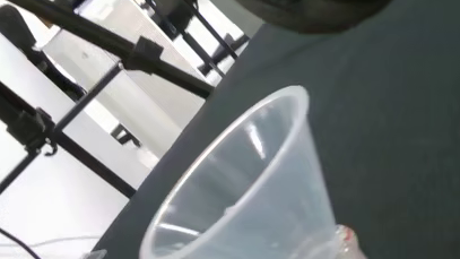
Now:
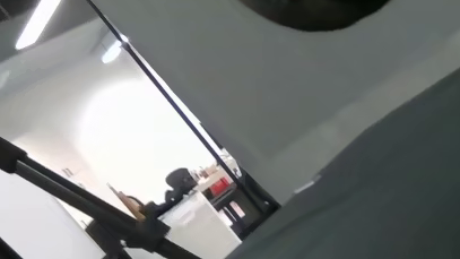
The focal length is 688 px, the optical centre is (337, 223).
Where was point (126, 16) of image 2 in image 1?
out of view
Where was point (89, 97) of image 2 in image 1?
out of view
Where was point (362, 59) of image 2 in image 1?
out of view
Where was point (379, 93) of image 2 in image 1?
out of view
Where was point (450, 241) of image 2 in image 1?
out of view
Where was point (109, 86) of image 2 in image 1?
out of view
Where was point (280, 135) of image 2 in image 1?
out of view
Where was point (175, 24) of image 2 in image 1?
out of view
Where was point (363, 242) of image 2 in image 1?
[415, 81]
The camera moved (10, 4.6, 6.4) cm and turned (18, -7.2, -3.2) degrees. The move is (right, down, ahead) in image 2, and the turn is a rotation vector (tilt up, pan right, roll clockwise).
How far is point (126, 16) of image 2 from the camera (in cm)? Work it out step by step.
Same point in image 1: out of view, so can't triangulate
Estimated depth ≈ 219.4 cm
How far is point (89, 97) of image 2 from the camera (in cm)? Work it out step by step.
Same point in image 1: out of view, so can't triangulate
Estimated depth ≈ 739.7 cm
